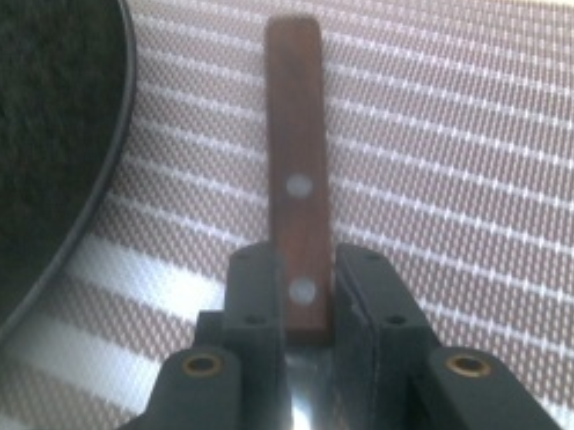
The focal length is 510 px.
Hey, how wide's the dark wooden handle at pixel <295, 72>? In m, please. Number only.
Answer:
0.011
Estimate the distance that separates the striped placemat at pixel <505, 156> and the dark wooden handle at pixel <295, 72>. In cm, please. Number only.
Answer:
6.1
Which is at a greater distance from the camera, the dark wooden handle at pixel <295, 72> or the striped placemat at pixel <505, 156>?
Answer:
striped placemat
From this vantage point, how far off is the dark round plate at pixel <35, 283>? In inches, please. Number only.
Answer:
3.7
